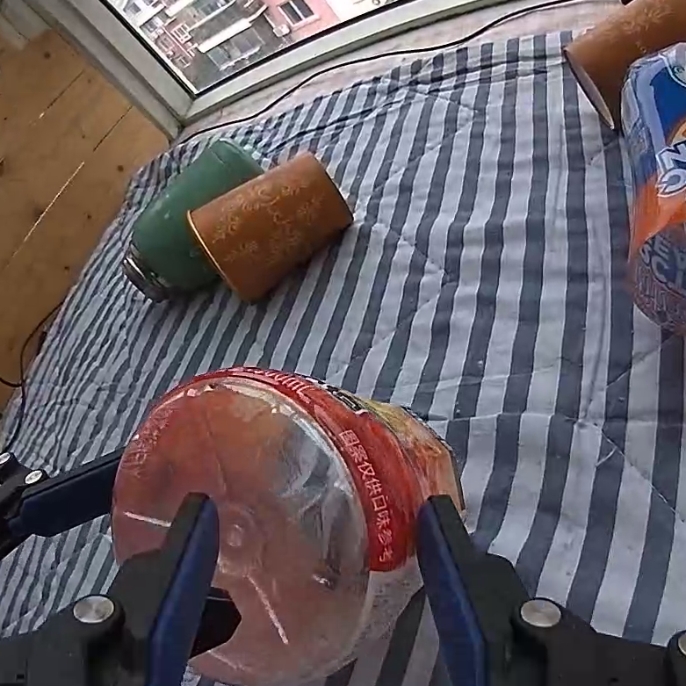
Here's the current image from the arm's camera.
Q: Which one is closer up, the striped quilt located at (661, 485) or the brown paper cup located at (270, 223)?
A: the striped quilt
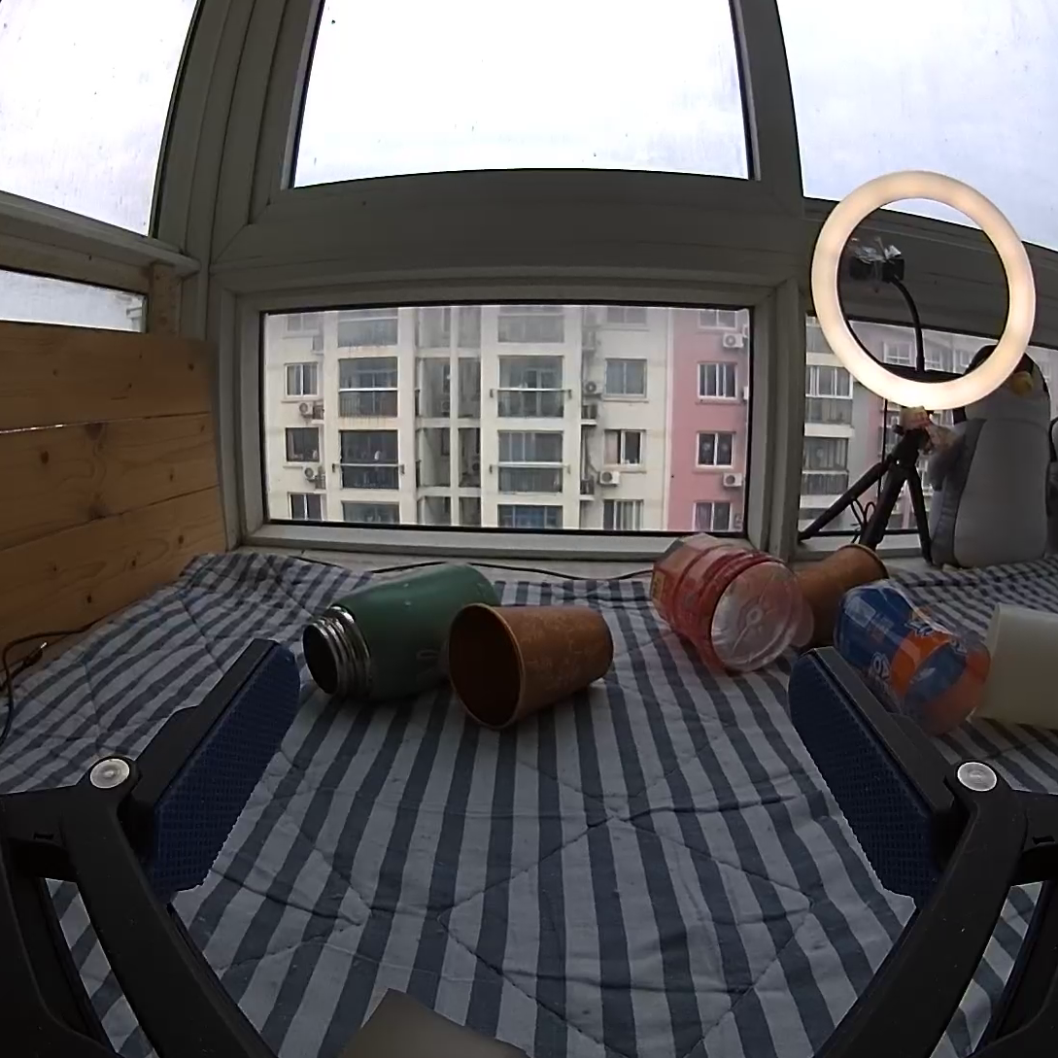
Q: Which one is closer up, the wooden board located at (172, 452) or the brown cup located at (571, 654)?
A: the brown cup
